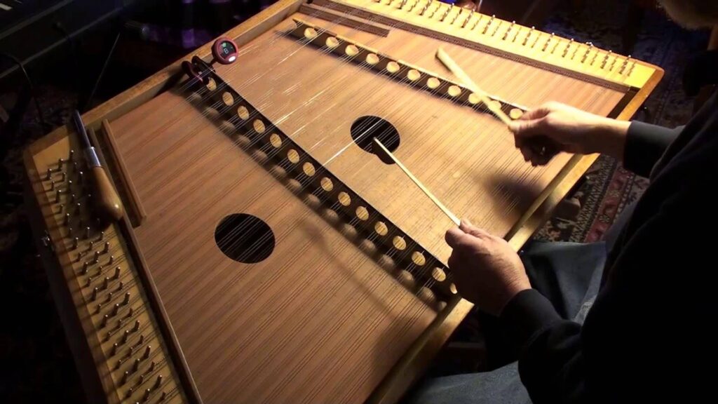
1. Whats the length of the wooden tool handle
I need it in m. Roughly is fine. Tell me briefly.
0.1 metres end to end.
2. Compute the norm of the vector from the wooden tool handle seen at x=106, y=196 to the round sound hole seen at x=245, y=238. I need it in m. Roughly is fine. Tell me briefly.
Roughly 0.2 metres.
3. will need to grip the round sound hole seen at x=245, y=238, how wide is it
I need it in m. Roughly is fine. Tell me briefly.
It measures about 0.1 metres.
